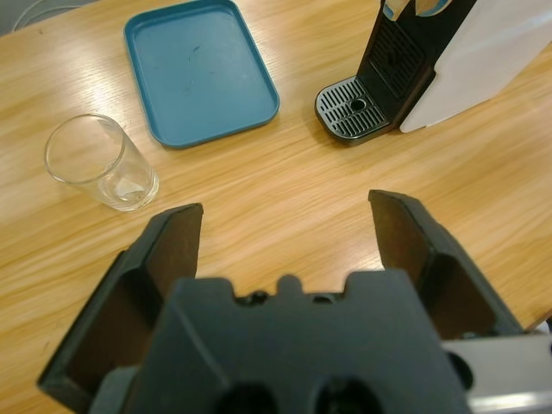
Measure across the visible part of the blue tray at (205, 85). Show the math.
Physical size: about 17.2 cm
Opposite edges: (139, 87), (258, 53)
Apparent size = sqrt((258 - 139)^2 + (87 - 53)^2) = 124 px
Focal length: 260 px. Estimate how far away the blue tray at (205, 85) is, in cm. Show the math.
Depth = focal length * physical size / apparent size = 260 * 17.2 / 124 = 36.1 cm
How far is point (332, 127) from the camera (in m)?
0.316
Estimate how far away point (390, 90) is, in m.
0.297
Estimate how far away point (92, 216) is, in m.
0.295
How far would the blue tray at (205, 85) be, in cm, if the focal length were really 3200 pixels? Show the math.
Depth = focal length * physical size / apparent size = 3200 * 17.2 / 124 = 443.9 cm
